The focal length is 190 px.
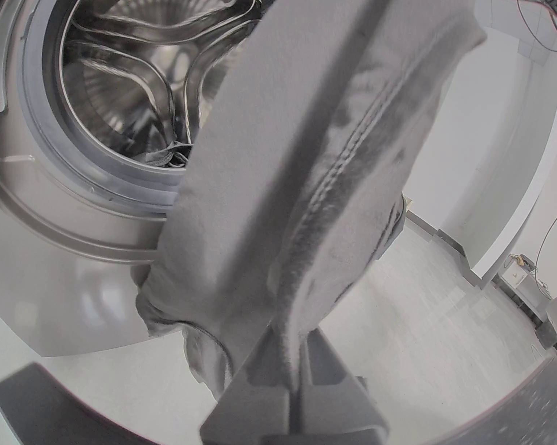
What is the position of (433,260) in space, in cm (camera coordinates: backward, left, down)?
(-119.6, -121.0, 32.0)

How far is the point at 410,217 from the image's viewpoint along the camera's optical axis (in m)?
2.027

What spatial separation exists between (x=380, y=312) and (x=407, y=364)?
0.672 ft

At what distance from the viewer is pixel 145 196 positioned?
16.3cm

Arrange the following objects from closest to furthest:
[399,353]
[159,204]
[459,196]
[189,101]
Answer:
1. [159,204]
2. [189,101]
3. [399,353]
4. [459,196]

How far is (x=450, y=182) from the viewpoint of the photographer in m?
1.637

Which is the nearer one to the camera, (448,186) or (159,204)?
(159,204)

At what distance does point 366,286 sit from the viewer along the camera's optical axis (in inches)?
26.91

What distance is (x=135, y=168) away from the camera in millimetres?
190

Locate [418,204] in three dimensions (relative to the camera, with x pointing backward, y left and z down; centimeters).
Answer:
(-194.1, -170.0, -20.3)

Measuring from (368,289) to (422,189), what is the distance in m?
1.930

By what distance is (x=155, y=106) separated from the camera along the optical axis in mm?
320

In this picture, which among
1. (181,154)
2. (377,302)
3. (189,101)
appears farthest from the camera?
(377,302)

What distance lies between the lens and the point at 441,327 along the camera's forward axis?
59.0cm

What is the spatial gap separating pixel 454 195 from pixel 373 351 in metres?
2.234

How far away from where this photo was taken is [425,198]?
186.3 centimetres

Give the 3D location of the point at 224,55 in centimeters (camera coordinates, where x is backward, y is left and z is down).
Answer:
(-32.8, 13.0, -37.8)

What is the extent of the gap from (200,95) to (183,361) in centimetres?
55.4

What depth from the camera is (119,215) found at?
15.6cm

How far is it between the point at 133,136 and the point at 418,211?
260.5 centimetres

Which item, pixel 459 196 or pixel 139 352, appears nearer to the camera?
pixel 139 352

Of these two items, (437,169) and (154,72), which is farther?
(437,169)

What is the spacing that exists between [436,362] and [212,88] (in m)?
1.069
